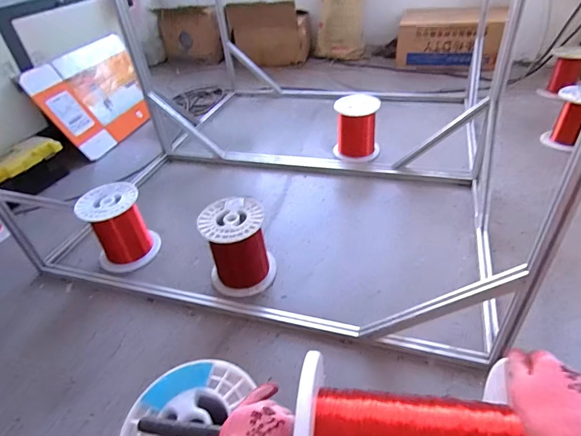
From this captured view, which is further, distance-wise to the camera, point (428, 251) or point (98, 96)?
point (98, 96)

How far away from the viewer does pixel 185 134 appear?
188.4cm

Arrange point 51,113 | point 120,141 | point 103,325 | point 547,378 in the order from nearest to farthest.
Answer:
point 547,378 < point 103,325 < point 51,113 < point 120,141

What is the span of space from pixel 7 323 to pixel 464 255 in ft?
4.806

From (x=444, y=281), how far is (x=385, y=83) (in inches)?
70.91

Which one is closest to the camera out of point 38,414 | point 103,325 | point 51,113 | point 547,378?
point 547,378

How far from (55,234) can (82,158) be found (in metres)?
0.646

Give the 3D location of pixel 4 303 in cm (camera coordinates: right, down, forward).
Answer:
(-92.9, 27.9, 123.0)

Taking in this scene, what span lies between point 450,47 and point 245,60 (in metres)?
1.268

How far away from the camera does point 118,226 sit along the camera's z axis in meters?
1.245

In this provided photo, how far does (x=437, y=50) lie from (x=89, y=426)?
256.1 centimetres

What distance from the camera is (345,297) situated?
3.780 feet

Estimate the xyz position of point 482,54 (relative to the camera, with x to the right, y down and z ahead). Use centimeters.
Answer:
(92.2, -78.7, 181.9)

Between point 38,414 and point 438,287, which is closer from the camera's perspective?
point 38,414

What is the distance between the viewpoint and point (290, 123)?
79.45 inches

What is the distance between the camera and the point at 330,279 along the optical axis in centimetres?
118.9

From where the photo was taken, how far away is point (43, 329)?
112.8cm

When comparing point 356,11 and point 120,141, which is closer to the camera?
point 120,141

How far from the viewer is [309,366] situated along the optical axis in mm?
397

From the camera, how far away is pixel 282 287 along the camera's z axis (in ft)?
3.834

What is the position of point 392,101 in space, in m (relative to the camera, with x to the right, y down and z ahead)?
(0.441, -0.505, 1.645)

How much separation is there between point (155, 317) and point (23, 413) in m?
0.366

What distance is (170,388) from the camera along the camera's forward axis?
49.7 cm
